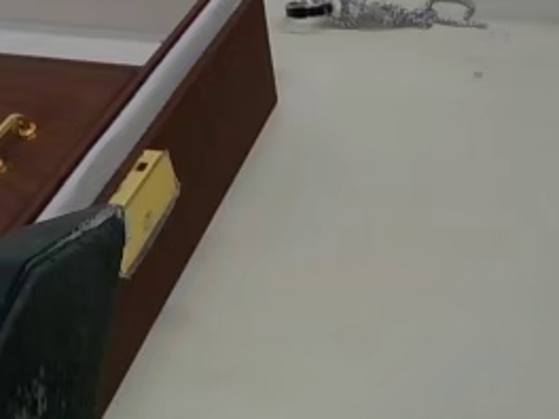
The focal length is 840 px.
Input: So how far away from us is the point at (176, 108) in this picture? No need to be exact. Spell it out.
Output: twenty-four centimetres
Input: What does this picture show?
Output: It shows a dark gripper finger next to a brown piece of furniture with gold-coloured fittings, against a plain off-white surface.
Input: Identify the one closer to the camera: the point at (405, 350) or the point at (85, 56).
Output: the point at (405, 350)
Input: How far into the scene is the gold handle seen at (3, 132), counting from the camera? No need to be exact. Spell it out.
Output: twenty-one centimetres
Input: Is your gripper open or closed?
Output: I can't tell, because only one dark finger is clearly in view.
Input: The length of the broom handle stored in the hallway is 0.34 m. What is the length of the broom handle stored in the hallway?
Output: 0.34 m
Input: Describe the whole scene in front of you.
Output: A dark reddish-brown panel with a gold handle is on the left, and a brown edge beside it has a yellowish, metal-like plate on it. A dark gripper finger reaches in from the lower left. The rest of the view is mostly a plain off-white surface, with a silvery, chain-like object and something black at the top.
